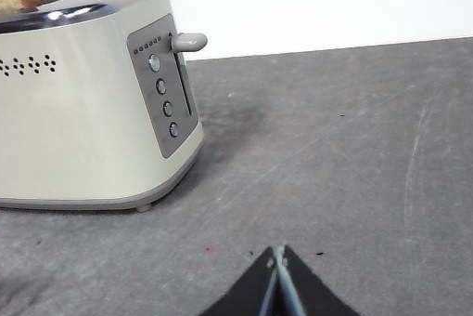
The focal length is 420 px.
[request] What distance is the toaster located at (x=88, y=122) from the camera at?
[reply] 0.326 m.
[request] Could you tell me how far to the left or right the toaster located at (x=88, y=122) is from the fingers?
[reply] Left by 0.148 m.
